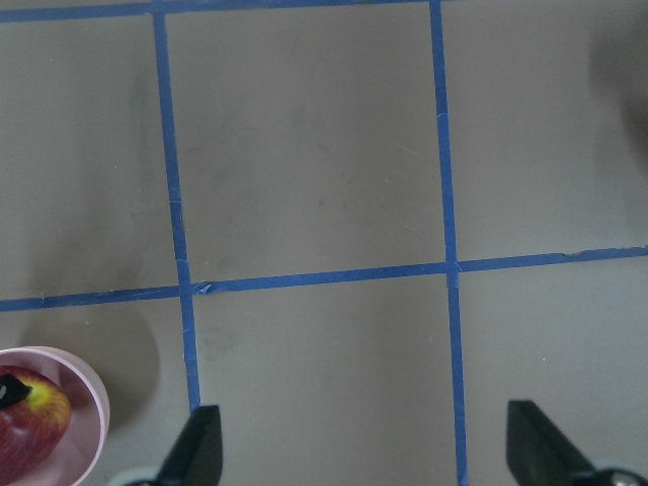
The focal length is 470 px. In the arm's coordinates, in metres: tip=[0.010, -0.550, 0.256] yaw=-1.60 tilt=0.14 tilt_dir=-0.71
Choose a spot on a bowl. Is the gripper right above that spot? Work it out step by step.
Bowl: pixel (90, 391)
Spot straight below the gripper: (317, 311)
Error right in the picture ≈ -0.176 m
Error up in the picture ≈ -0.049 m
Picture right, in the arm's axes = (cos(yaw), sin(yaw)) = (cos(-1.60), sin(-1.60)) = (-0.029, -1.000)
Picture up, in the arm's axes = (-sin(yaw), cos(yaw)) = (1.000, -0.029)
Move = error right × picture right + error up × picture up = -0.176 × (-0.029, -1.000) + (-0.049) × (1.000, -0.029) = (-0.044, 0.177) m
Target = tip + move = (0.010, -0.550) + (-0.044, 0.177) = (-0.034, -0.373) m
Length of the move = √((-0.044)² + 0.177²) = 0.182 m
Lined up (within 0.02 m)? 0.182 ≥ 0.02, so no
